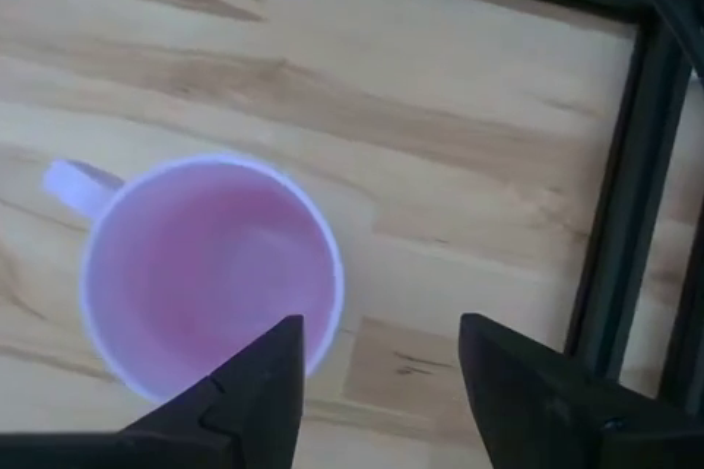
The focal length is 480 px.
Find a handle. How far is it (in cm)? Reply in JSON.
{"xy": [83, 186], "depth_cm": 24.3}
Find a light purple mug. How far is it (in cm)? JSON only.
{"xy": [211, 259], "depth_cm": 24.1}
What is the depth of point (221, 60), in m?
0.246
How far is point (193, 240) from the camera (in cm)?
23.2
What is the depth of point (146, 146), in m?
0.246
